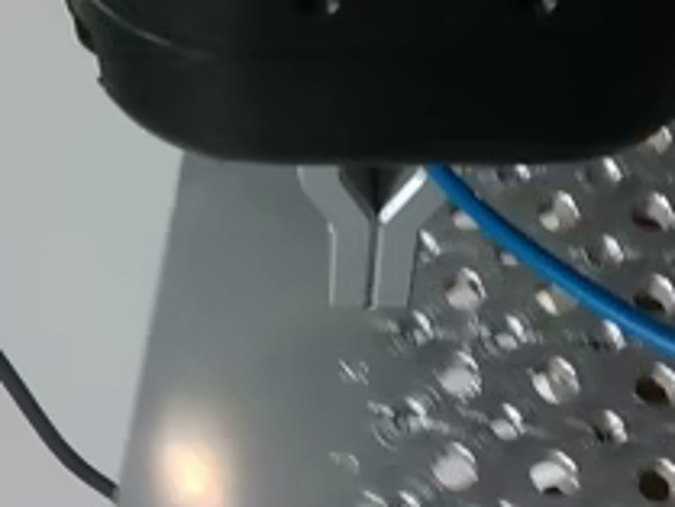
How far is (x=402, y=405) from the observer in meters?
0.216

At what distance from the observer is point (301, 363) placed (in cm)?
22.2

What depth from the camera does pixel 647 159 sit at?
23.0cm

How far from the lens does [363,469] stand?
0.211 meters

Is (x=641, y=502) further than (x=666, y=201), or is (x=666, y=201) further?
(x=666, y=201)

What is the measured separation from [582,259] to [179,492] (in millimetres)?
104

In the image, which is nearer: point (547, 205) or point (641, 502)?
point (641, 502)

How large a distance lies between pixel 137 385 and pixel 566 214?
0.107m

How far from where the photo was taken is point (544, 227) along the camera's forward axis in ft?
0.745

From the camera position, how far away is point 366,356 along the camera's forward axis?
0.221 m

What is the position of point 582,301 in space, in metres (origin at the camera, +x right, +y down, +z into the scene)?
(0.054, 0.011, 0.218)

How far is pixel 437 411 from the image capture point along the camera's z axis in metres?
0.214

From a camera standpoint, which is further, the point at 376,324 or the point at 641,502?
the point at 376,324

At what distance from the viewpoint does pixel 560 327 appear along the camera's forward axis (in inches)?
8.56

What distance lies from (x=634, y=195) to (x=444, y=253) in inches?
1.78

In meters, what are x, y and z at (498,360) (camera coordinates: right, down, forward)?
(0.035, 0.023, 0.216)

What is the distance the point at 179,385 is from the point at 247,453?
2.3cm

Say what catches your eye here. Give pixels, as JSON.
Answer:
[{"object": "cable", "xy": [650, 340]}]
